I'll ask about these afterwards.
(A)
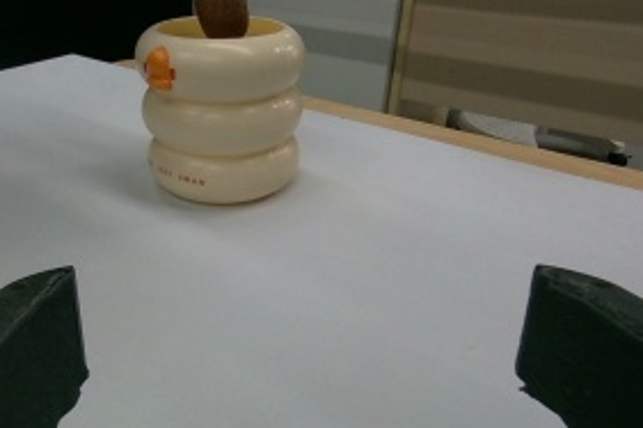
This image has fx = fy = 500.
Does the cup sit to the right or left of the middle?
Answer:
Left.
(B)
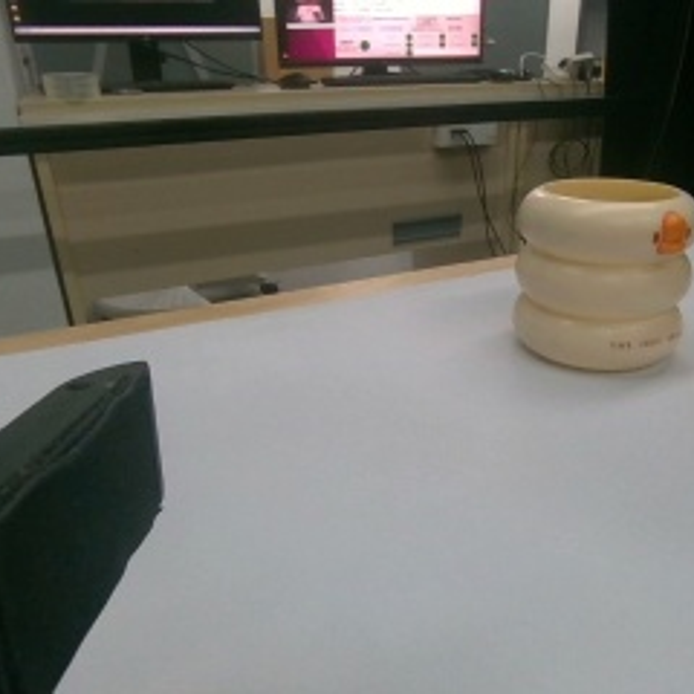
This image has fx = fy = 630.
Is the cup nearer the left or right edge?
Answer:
Right.
